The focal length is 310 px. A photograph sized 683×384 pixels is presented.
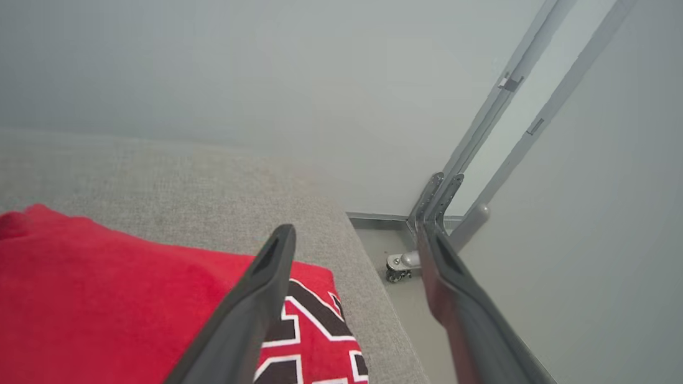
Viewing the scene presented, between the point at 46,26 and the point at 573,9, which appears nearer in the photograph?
the point at 46,26

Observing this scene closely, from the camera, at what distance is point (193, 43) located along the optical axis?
0.484m

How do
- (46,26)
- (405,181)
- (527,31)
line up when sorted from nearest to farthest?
(46,26) < (527,31) < (405,181)

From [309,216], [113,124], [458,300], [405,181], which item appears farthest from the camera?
[405,181]

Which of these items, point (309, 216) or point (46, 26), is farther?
point (46, 26)

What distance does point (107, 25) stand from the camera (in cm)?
44.5

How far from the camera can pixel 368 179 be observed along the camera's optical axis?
2.393ft

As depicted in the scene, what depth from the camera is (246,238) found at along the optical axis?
0.237 meters

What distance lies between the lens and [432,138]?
697 millimetres

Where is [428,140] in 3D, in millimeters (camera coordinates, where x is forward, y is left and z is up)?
(698, -199, 119)

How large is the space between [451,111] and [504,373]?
675mm

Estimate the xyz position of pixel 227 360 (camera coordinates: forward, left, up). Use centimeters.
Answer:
(6.1, 2.3, -3.4)

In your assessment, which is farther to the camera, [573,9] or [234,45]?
[573,9]

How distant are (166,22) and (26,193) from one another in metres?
0.358

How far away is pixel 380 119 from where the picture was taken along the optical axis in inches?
25.22

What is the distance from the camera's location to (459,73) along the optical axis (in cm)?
61.2

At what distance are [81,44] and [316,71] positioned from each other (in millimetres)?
347

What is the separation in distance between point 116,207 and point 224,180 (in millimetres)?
88

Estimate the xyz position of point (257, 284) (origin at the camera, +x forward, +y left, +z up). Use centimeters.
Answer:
(7.9, 2.2, -2.4)

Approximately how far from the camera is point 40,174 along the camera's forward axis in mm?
224

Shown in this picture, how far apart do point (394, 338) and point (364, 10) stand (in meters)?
0.500

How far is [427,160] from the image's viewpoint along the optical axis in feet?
2.410

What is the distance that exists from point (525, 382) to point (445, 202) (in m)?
0.799
